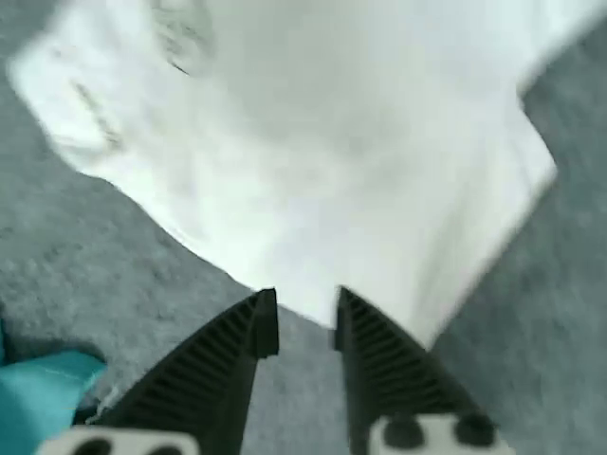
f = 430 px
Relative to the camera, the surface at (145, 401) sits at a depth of 3.3 in.
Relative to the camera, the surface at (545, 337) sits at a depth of 8.2 in.
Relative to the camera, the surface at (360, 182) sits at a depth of 7.7 in.
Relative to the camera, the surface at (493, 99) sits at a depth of 7.2 in.
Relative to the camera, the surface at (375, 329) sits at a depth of 4.4 in.
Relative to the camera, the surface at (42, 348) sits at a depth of 8.9 in.
